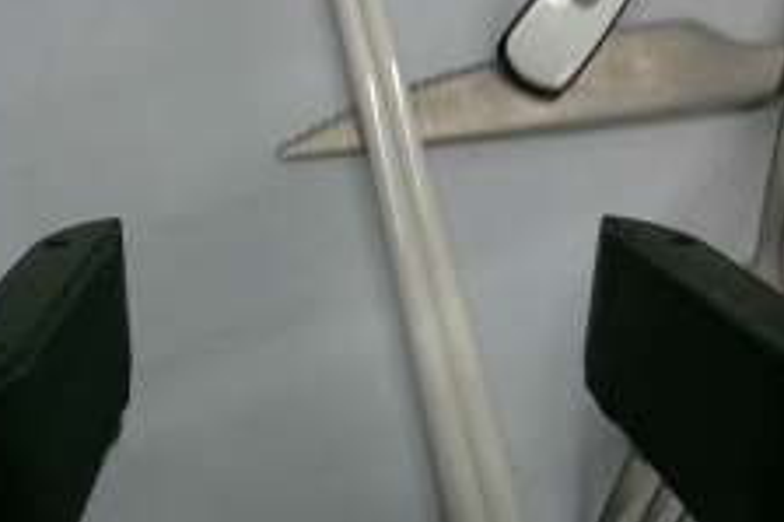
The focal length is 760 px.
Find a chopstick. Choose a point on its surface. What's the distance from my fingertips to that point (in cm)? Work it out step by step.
Where the fingertips would meet: pixel (369, 257), depth ≈ 11.2 cm
Chopstick: pixel (474, 471), depth ≈ 14.1 cm
Ahead = object depth - fingertip depth = 14.1 - 11.2 = 2.9 cm
Right of the fingertips ≈ 2.2 cm
Down from the fingertips ≈ 4.2 cm
Distance = √(ahead² + right² + down²) = √(2.9² + 2.2² + 4.2²) = 5.6 cm
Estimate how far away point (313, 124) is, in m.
0.154
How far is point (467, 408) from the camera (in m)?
0.143
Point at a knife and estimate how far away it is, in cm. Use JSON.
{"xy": [670, 68], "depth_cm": 16.2}
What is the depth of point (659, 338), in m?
0.084
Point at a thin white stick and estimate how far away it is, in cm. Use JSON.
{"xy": [467, 520], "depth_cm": 13.9}
